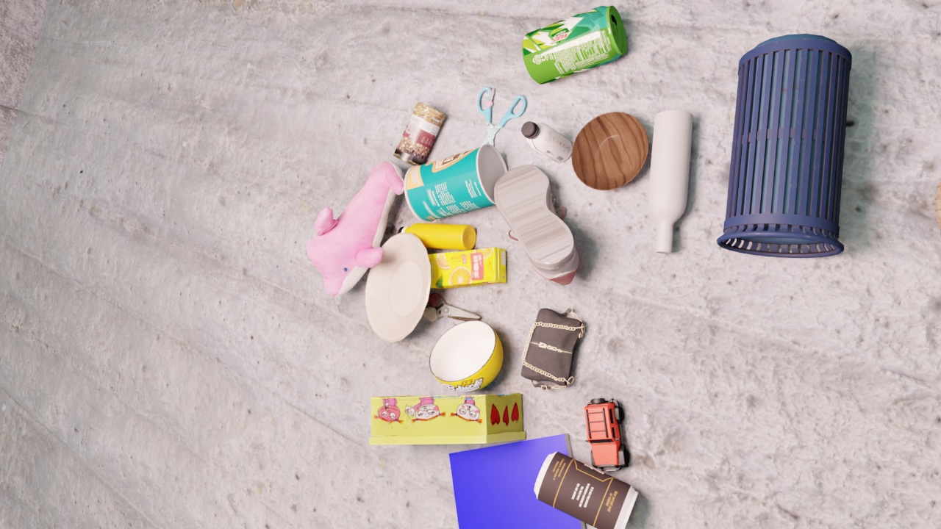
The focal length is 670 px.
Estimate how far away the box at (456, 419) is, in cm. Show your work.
Edges: (370, 421), (523, 417)
True size ≈ 23.8 cm
Apparent size = √((523 - 370)² + (421 - 417)²) = 153 px
Depth = focal length × true size / apparent size = 670 × 23.8 / 153 = 104.2 cm
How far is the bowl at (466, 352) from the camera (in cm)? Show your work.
Edges: (429, 356), (503, 356)
True size ≈ 11.7 cm
Apparent size = 503 - 429 = 74 px
Depth = focal length × true size / apparent size = 670 × 11.7 / 74 = 105.9 cm
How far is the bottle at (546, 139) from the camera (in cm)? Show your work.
Edges: (522, 126), (570, 155)
True size ≈ 8.6 cm
Apparent size = √((570 - 522)² + (155 - 126)²) = 56 px
Depth = focal length × true size / apparent size = 670 × 8.6 / 56 = 102.9 cm
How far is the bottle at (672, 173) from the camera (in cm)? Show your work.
Edges: (674, 110), (662, 253)
True size ≈ 20.1 cm
Apparent size = √((674 - 662)² + (253 - 110)²) = 144 px
Depth = focal length × true size / apparent size = 670 × 20.1 / 144 = 93.5 cm
